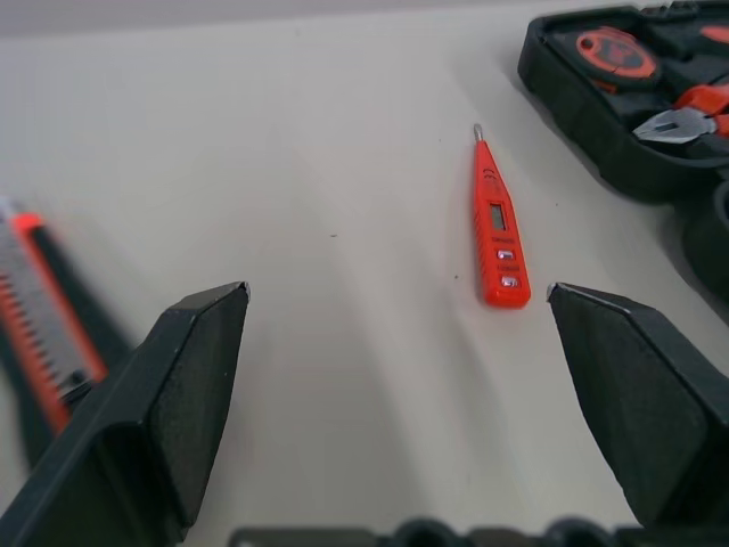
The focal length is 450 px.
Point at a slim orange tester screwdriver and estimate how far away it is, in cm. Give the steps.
Pixel: (498, 234)
Opposite edges: (474, 222), (513, 214)
Span in pixels = √((513 - 474)² + (222 - 214)²) = 40 px
Actual span ≈ 1.7 cm
Distance = focal length × actual span / span in pixels = 450 × 1.7 / 40 = 19.1 cm
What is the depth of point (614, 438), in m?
0.077
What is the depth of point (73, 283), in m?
0.156
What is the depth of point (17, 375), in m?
0.130
